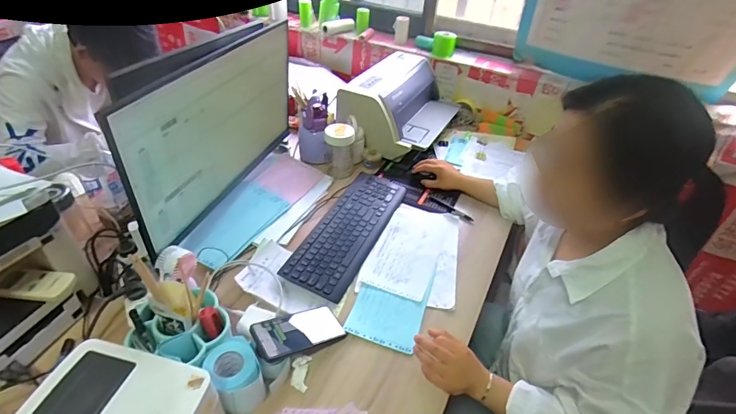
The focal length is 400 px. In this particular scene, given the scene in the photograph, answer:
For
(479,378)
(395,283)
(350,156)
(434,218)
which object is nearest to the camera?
(479,378)

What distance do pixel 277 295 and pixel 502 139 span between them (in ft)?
2.93

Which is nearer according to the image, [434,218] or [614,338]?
[614,338]

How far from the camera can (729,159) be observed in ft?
3.60

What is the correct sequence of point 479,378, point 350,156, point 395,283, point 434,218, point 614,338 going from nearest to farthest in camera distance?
point 614,338, point 479,378, point 395,283, point 434,218, point 350,156

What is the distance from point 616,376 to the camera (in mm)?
566

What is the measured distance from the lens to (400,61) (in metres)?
1.29

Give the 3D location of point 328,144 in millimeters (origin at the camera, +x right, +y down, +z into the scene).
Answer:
(-119, -186, 1186)

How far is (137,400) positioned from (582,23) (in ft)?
4.31

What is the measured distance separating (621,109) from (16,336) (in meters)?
0.98

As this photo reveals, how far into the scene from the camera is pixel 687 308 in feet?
1.85

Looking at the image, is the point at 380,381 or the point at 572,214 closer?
the point at 572,214

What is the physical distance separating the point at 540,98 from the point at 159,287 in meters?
1.16

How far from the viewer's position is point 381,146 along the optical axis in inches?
46.87

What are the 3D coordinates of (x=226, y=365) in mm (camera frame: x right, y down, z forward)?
(-232, 258, 651)

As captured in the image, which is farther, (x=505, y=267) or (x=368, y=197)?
(x=505, y=267)

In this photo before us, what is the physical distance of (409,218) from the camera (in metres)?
1.02

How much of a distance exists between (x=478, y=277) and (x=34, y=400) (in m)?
0.79

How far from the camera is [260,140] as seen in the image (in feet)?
3.34

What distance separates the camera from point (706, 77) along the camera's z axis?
1052 mm

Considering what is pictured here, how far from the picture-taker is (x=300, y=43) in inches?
61.58

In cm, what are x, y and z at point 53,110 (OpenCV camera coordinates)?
(-90.3, -27.8, 114.4)

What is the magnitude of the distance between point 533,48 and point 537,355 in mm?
950
